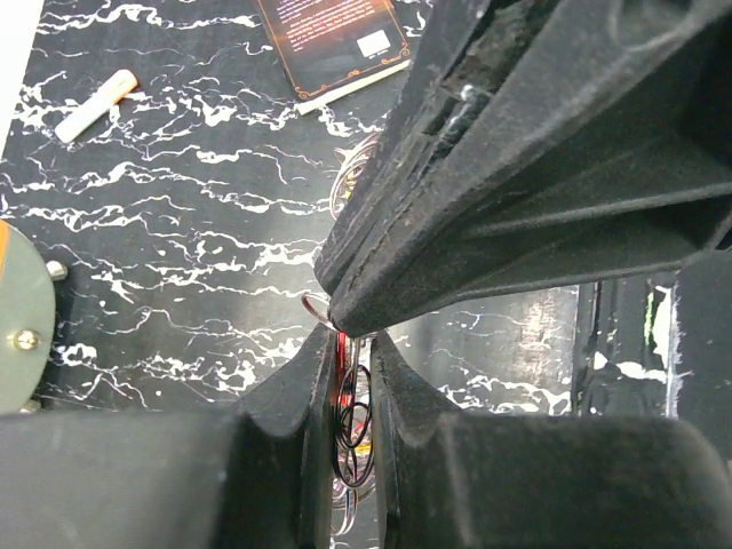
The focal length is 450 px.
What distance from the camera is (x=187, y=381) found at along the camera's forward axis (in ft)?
1.563

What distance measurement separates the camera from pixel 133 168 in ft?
1.743

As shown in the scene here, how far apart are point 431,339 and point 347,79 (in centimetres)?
29.5

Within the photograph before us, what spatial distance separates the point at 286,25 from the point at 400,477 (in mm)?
565

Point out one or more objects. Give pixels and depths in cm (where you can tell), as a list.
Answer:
- keyring (352, 418)
- dark book (332, 40): 50.3 cm

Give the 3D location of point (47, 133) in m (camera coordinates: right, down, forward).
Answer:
(-0.392, -0.182, 0.561)

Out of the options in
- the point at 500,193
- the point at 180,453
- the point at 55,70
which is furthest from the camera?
the point at 55,70

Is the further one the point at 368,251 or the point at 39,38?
the point at 39,38

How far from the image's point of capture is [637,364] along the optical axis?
0.412 meters

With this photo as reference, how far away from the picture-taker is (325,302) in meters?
0.466

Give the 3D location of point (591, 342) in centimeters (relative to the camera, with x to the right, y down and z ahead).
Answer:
(22.2, 6.2, 42.2)

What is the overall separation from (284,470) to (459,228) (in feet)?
0.174

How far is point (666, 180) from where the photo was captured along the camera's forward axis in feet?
0.256

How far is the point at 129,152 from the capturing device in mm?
536

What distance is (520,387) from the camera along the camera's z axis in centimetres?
42.3

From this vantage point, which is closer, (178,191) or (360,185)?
(360,185)

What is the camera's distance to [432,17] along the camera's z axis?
78 millimetres

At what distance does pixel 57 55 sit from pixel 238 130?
11.35 inches
